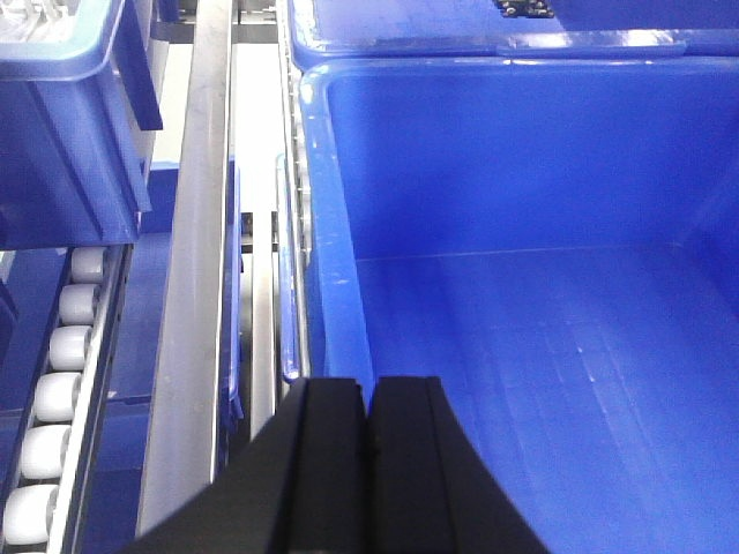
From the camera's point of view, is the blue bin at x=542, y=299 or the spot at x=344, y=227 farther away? blue bin at x=542, y=299
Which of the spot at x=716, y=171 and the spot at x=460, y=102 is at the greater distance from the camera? spot at x=716, y=171
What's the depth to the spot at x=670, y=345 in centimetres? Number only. 41.1
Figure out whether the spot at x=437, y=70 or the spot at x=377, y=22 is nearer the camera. spot at x=437, y=70
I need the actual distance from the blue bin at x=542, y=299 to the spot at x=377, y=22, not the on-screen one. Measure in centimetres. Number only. 31.9
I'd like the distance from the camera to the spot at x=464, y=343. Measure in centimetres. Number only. 40.1
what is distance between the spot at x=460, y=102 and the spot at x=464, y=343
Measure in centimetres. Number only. 16.5
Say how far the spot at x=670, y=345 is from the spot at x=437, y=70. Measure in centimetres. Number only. 25.9
